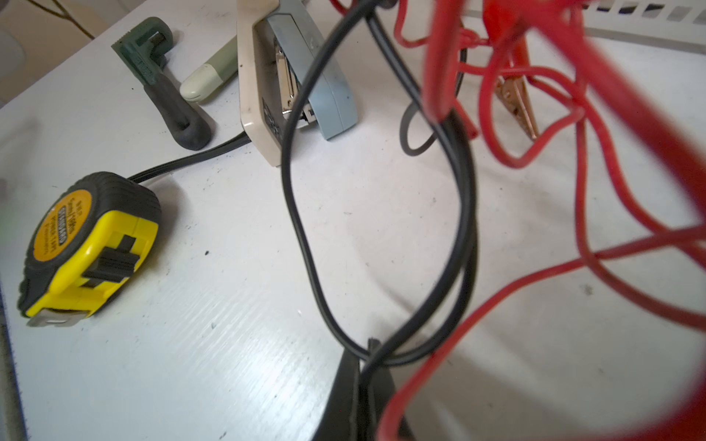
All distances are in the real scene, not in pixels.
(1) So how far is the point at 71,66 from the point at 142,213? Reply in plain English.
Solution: It's about 35.8 cm.
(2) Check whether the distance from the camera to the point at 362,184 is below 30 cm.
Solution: yes
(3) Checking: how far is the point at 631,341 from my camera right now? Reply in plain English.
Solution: About 9.0 cm.
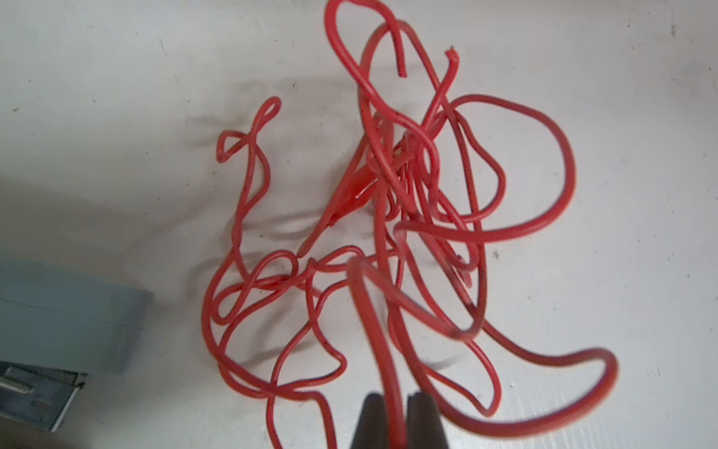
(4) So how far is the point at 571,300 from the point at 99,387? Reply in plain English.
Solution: It's about 22.0 cm.
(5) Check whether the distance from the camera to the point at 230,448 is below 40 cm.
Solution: yes
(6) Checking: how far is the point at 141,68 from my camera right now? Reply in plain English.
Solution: About 19.7 cm.
